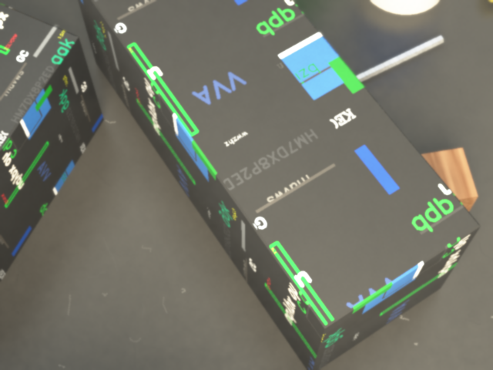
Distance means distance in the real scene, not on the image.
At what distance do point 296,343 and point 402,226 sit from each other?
0.074 m

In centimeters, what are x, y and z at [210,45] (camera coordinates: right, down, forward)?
(-1.5, -5.6, 34.9)

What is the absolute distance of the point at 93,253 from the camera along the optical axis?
391 millimetres

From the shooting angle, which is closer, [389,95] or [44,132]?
[44,132]

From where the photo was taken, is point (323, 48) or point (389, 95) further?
point (389, 95)

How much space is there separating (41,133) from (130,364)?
10.5cm

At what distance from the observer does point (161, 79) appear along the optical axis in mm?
343

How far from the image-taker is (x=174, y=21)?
0.355 meters

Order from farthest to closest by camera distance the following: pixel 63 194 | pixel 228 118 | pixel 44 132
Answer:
pixel 63 194, pixel 44 132, pixel 228 118

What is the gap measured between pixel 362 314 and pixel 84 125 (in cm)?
16.1

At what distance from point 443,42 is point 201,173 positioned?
16.3cm

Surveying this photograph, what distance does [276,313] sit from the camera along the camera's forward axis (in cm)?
36.2

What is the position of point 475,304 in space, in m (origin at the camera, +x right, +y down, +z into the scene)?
(0.101, 0.053, 0.380)

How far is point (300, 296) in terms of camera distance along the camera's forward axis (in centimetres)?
30.8

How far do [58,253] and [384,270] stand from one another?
157 millimetres

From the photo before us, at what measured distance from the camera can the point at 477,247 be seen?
0.392m

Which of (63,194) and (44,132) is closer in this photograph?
(44,132)

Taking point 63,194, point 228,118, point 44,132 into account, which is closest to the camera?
point 228,118

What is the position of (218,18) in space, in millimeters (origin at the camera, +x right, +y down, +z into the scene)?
(-12, -68, 355)

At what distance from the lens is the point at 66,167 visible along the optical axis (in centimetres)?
40.0

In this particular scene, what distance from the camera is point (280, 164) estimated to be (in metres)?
0.327

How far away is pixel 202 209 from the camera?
386 mm

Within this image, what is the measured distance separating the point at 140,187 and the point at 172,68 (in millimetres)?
79
